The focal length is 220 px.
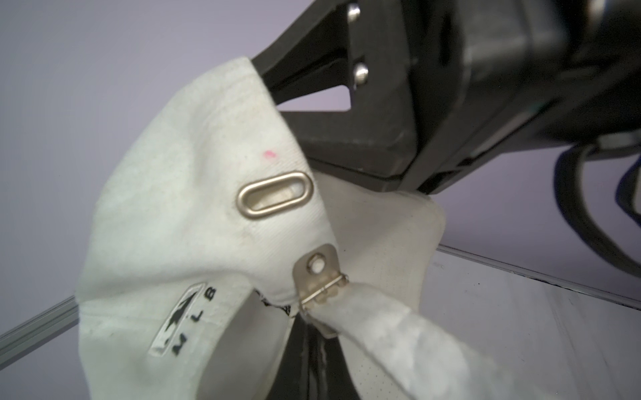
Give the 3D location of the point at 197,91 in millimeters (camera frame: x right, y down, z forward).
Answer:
(-43, -36, 82)

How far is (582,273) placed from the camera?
0.504m

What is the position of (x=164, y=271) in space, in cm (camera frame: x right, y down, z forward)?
(-6.0, 2.8, 9.0)

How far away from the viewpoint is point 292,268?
77mm

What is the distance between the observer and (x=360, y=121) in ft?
0.210

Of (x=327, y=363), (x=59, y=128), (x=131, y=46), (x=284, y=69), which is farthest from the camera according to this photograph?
(x=131, y=46)

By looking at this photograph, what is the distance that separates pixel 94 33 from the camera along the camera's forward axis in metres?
0.369

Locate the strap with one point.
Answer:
[398,332]

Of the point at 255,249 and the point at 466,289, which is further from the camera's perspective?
the point at 466,289

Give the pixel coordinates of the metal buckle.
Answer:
(321, 276)

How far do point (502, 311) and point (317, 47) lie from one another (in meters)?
0.640

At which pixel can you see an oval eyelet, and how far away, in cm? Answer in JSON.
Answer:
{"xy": [275, 196], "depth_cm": 7.1}

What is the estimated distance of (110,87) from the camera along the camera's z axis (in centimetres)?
37.4

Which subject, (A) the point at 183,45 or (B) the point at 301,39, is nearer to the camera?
(B) the point at 301,39

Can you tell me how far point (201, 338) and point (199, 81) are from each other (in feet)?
0.293

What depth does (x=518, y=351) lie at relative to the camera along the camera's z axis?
1.374 feet

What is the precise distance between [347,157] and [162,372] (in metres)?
0.107

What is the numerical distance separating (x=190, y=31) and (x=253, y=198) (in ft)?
1.621

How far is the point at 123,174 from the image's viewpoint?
9.4 centimetres

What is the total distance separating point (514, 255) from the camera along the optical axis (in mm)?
607
